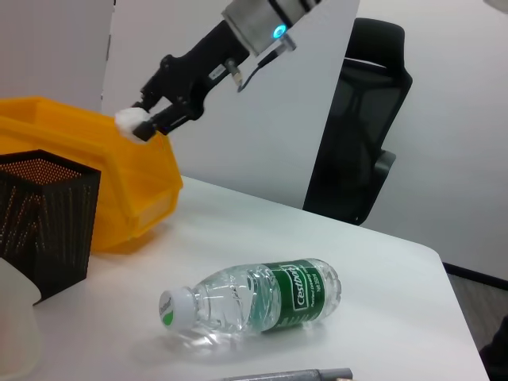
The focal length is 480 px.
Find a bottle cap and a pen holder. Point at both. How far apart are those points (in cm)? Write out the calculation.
Bottle cap: pixel (177, 303), depth ~ 38.0 cm
Pen holder: pixel (48, 190), depth ~ 37.9 cm
Gap across the image ~ 13.3 cm
Depth gap = 38.0 - 37.9 = 0.1 cm
Distance = sqrt(gap across the image**2 + depth gap**2) = sqrt(13.3**2 + 0.1**2) = 13.3 cm
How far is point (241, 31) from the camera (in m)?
0.499
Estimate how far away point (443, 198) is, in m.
2.504
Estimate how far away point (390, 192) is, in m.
2.517
